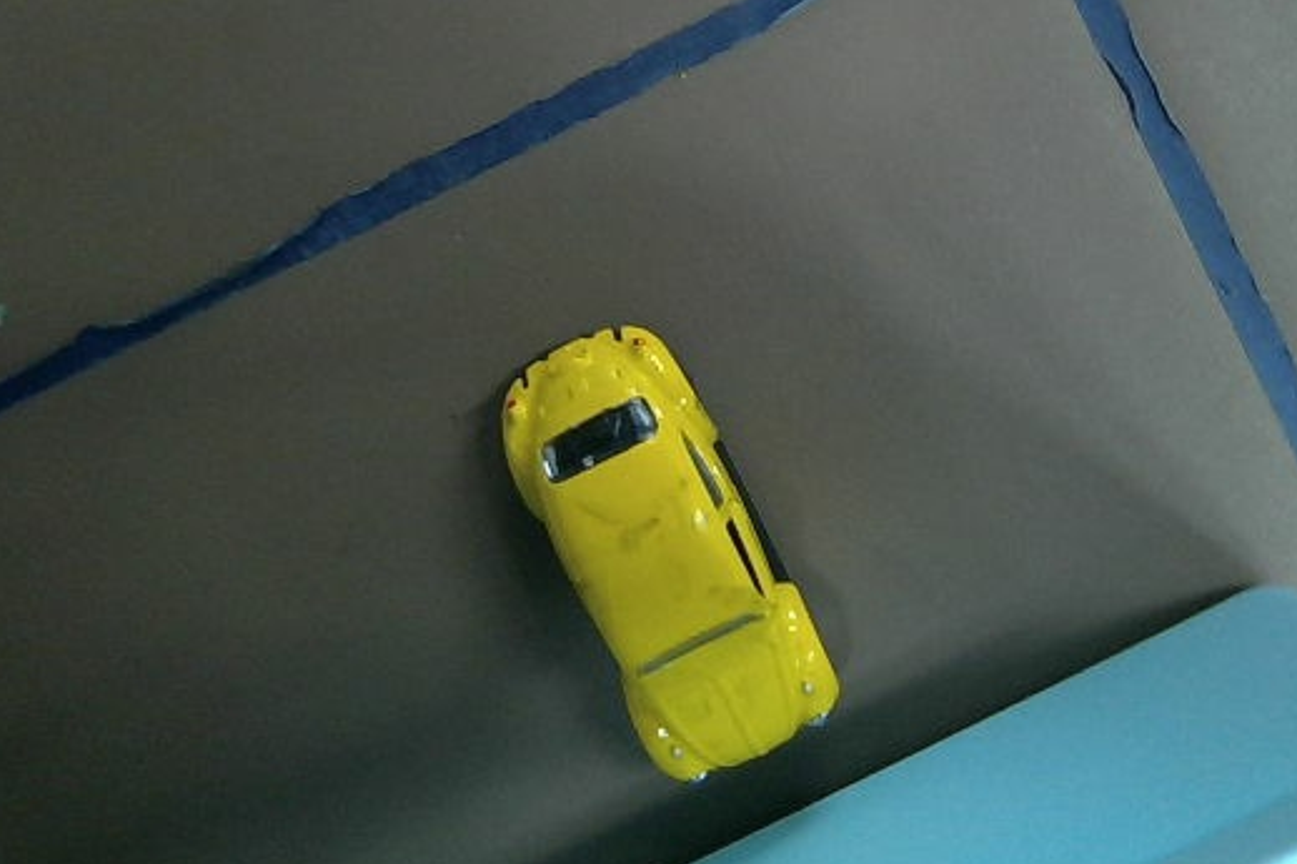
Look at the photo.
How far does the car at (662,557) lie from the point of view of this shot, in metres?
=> About 0.246 m
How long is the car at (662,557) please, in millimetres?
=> About 102 mm
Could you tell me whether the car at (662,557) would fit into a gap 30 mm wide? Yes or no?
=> No
